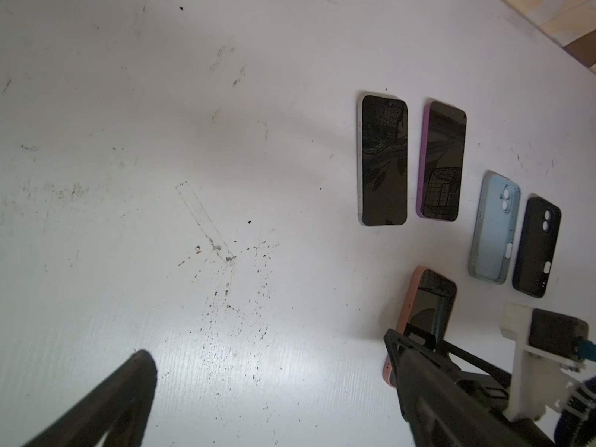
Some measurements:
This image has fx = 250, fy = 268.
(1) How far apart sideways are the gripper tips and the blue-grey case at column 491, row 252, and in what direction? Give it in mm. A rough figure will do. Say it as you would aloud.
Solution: Right three hundred thirty-four millimetres
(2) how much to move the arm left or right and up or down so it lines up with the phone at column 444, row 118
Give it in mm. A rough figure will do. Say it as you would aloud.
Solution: Right two hundred thirty-one millimetres, up fifty-six millimetres
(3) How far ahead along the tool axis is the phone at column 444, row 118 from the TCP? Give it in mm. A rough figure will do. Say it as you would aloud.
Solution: Two hundred ninety-nine millimetres
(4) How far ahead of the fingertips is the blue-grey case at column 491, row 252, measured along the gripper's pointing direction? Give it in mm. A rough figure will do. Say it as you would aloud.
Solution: Two hundred sixty millimetres
